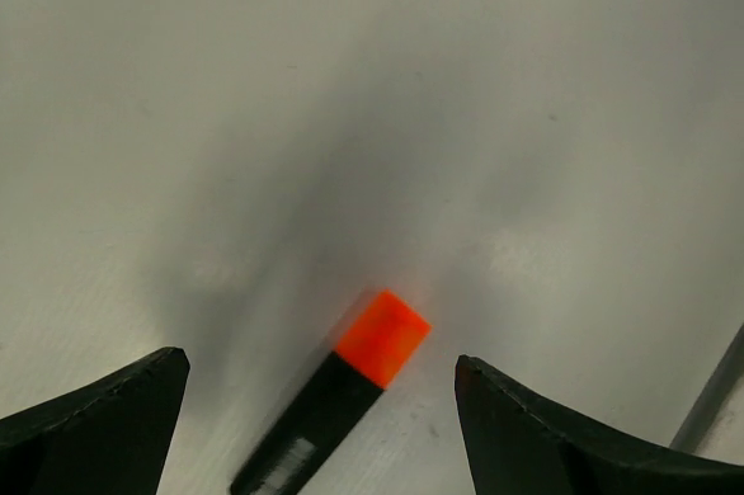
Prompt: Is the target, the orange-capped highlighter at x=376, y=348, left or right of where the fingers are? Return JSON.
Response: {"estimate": "right"}

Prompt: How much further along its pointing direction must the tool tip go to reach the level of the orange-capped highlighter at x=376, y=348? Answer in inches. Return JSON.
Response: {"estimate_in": 1.2}

